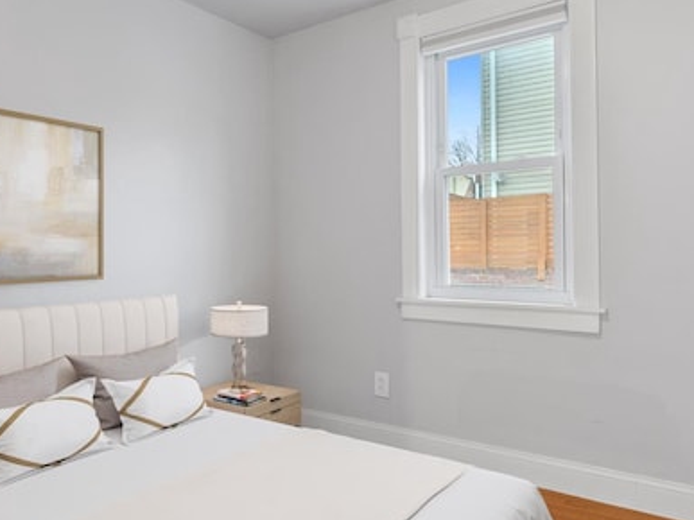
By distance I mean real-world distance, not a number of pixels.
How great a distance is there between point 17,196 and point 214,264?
1.38 m

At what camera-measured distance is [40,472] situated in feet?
6.16

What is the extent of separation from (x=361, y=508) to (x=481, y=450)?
1769 mm

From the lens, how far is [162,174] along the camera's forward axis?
323 cm

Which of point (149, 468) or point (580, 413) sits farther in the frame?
point (580, 413)

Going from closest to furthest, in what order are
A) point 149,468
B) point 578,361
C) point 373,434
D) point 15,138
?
point 149,468, point 15,138, point 578,361, point 373,434

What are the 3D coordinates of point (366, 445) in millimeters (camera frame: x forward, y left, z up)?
(2363, -66, -747)

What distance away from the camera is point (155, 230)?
3.20m

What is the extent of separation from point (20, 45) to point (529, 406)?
3.14 metres

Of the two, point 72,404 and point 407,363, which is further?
point 407,363

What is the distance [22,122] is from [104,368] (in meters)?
1.20

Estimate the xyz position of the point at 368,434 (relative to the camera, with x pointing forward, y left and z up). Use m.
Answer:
(3.71, -0.11, -1.10)

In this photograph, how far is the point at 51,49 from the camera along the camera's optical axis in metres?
2.60

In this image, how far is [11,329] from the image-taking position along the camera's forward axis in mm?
2285

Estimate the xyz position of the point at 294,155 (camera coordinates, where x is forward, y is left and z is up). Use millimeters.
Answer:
(3998, 380, 737)

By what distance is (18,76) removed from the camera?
2457mm

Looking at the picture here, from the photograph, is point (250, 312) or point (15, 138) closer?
point (15, 138)

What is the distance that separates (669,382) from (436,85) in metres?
1.99

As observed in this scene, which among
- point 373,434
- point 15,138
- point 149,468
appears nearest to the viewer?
point 149,468

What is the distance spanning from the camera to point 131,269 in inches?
120

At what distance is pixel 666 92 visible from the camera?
9.52 ft

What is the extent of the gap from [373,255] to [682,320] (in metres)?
1.60

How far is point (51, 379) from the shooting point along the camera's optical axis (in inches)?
88.5
